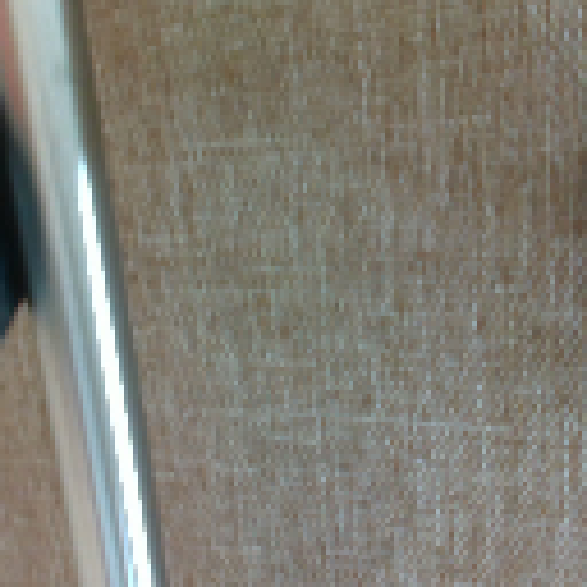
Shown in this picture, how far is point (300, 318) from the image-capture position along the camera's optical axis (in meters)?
0.331

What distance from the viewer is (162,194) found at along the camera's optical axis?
0.322 meters

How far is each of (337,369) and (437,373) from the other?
2.27 inches

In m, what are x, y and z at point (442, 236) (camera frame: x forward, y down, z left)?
(0.306, -0.023, -0.080)

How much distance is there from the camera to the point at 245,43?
29.6 cm

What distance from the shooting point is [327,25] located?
289 mm

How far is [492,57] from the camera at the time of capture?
28.2cm

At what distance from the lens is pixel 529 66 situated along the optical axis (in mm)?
281

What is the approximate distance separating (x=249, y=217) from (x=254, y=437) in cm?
10.7

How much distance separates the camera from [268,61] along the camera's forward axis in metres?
0.297

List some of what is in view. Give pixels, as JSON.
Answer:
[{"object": "blurred pale metal bar", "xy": [80, 323]}]

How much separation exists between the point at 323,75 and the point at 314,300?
9.3 centimetres

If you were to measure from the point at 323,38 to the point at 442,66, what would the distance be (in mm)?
61

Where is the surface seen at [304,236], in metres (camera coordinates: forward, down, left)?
(0.317, -0.023, -0.006)

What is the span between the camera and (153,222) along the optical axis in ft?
1.069
